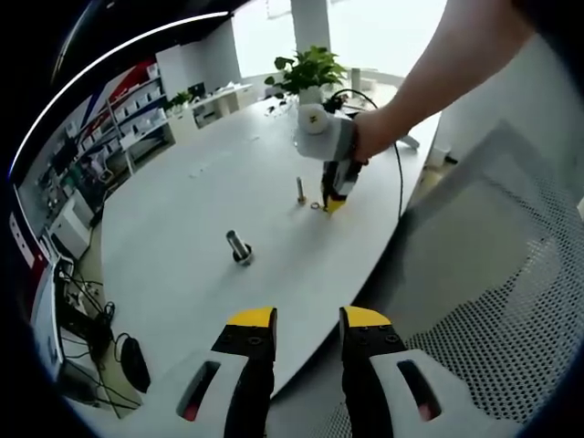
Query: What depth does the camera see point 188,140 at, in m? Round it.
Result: Around 0.86 m.
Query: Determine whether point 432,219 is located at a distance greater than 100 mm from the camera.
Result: Yes.
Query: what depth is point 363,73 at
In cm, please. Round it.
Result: Around 182 cm.
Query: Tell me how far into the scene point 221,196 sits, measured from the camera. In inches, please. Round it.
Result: Around 18 in.
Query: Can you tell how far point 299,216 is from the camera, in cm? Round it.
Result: Around 37 cm.
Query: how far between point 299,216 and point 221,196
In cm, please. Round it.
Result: Around 22 cm.
